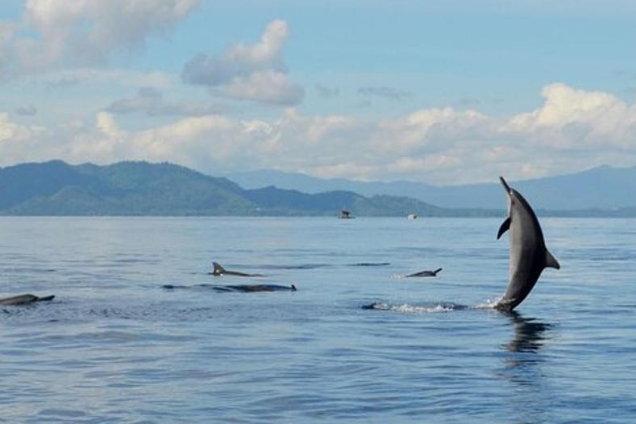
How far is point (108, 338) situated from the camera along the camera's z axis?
28.4 meters

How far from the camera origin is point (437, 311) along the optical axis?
35345mm

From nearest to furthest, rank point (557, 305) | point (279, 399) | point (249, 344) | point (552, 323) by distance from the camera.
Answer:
point (279, 399), point (249, 344), point (552, 323), point (557, 305)

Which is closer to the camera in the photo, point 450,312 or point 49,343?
point 49,343

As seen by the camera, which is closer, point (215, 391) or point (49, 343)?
point (215, 391)

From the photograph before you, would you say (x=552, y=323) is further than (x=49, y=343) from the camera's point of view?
Yes

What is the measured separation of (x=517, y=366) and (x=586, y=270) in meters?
40.2

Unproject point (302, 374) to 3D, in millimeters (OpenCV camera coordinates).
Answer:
(-293, 3103, 22341)

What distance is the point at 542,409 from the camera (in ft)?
59.3

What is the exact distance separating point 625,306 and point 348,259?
3835 centimetres

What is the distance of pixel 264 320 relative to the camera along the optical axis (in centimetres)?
3301

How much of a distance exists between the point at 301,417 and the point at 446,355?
7.69 m

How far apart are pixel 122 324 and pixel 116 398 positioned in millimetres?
12153

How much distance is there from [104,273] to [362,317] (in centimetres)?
2650

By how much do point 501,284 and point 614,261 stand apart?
24.3m

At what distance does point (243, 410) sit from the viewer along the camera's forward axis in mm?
18336

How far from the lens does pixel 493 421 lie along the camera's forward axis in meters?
17.1

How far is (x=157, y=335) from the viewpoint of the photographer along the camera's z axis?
29.2 m

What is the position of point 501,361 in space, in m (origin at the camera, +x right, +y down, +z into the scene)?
(3.73, 3.05, 23.62)

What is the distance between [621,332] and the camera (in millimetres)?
30018

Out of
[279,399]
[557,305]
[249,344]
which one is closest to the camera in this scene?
[279,399]

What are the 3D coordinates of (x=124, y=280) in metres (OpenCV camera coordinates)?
(-8.41, 2.99, 50.96)

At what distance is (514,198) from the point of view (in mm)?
29089
